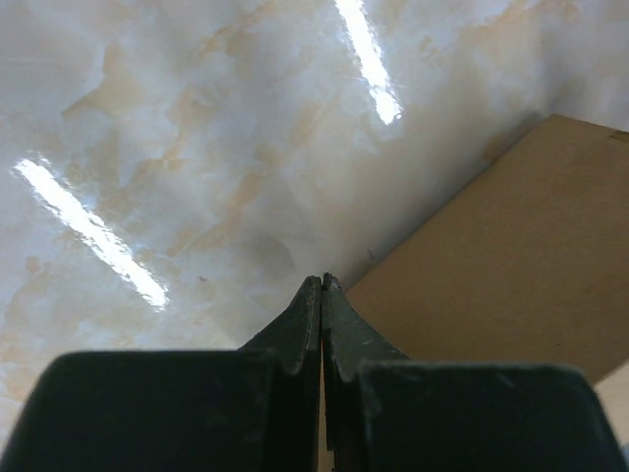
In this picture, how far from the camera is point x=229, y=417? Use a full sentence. From where the picture was taken, point x=229, y=417 is about 31 mm away.
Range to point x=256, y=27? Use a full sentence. The z-distance from the camera to point x=256, y=27 is 125 mm.
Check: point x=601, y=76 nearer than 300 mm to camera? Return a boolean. true
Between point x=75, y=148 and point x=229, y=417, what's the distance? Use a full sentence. Point x=229, y=417 lies at a distance from point x=75, y=148 of about 128 mm.
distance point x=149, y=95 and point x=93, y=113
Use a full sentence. The segment joining point x=149, y=95 and point x=93, y=113 has a length of 19 mm.
